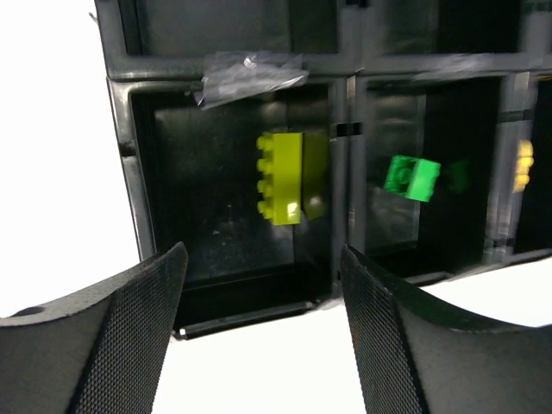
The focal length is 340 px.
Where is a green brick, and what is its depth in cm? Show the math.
Position in the image: (411, 177)
Edge pixels: (388, 170), (435, 184)
Span in the image = sqrt((435 - 388)^2 + (184 - 170)^2) = 49 px
Actual span ≈ 3.8 cm
Depth = focal length * actual span / span in the image = 340 * 3.8 / 49 = 26.4 cm
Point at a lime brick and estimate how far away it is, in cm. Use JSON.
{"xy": [289, 177], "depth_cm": 22.3}
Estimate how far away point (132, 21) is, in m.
0.176
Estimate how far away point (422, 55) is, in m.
0.184
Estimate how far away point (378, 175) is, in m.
0.286
